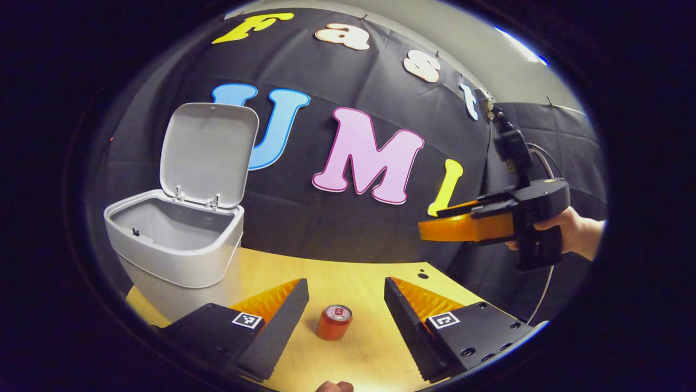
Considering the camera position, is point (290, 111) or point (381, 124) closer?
point (290, 111)

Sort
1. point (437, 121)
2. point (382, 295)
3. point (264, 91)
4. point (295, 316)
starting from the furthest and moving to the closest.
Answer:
point (437, 121)
point (382, 295)
point (264, 91)
point (295, 316)

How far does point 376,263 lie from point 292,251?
0.376m

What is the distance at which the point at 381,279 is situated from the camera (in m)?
0.609

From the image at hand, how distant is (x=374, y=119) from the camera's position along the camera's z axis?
1.726 feet

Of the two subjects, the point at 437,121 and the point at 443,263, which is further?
the point at 443,263

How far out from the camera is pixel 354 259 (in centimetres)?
70.3

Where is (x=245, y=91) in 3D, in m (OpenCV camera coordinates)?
(-0.320, -0.382, 0.368)

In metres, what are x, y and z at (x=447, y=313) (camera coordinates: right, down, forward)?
(0.053, 0.070, 0.062)

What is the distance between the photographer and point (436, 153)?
0.635 m

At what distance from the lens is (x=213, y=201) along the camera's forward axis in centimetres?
26.0

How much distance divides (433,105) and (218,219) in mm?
851

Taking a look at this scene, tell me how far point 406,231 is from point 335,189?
379 millimetres

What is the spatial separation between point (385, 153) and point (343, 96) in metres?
0.263

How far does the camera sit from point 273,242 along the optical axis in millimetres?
591

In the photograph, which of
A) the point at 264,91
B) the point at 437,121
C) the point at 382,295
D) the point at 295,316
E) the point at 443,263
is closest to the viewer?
the point at 295,316

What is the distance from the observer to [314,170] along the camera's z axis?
529mm

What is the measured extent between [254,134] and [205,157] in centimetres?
10.6

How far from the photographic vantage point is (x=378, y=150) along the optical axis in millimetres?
555

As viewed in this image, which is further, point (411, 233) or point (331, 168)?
point (411, 233)

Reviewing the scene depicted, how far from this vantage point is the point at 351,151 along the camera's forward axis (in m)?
0.533

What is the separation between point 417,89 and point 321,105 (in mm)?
422

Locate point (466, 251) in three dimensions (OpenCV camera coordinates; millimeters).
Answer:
(698, 345, 809)
